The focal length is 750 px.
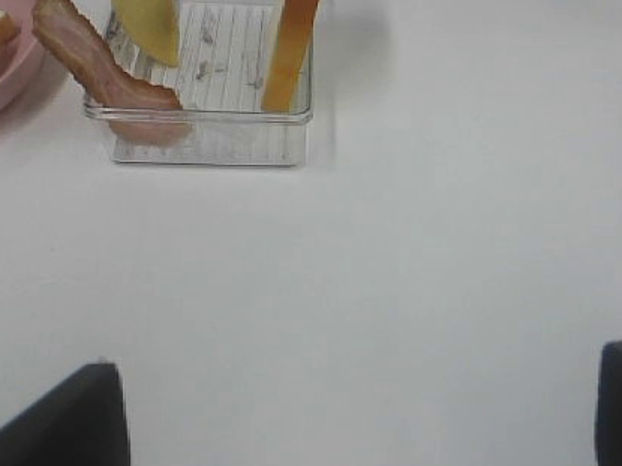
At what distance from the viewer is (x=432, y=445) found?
358mm

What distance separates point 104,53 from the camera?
0.438m

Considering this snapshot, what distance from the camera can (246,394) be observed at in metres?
0.374

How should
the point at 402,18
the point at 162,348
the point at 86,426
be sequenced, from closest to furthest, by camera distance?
the point at 86,426, the point at 162,348, the point at 402,18

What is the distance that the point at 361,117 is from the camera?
1.641 ft

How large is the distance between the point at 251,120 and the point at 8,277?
0.514ft

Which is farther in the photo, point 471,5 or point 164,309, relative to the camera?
point 471,5

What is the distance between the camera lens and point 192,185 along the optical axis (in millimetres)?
460

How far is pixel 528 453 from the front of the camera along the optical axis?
35.7 cm

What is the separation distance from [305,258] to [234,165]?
0.083 m

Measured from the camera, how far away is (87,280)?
41.5 cm

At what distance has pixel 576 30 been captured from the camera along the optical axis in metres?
0.564

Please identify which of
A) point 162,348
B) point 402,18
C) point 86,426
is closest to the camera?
point 86,426

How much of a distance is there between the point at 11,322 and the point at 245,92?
21.2 cm

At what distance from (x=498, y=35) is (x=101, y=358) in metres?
0.368

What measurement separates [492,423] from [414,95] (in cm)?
24.1

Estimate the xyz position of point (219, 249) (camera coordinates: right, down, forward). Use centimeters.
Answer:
(-5.2, 0.9, 43.0)

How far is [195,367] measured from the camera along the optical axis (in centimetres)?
38.3

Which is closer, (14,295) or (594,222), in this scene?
(14,295)

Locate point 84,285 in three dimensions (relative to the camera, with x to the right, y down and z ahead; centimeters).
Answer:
(-12.2, 2.8, 41.4)

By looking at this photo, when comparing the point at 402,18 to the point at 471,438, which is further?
the point at 402,18

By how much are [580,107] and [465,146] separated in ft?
0.311

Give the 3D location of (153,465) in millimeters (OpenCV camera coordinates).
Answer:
(-72, 106, 353)
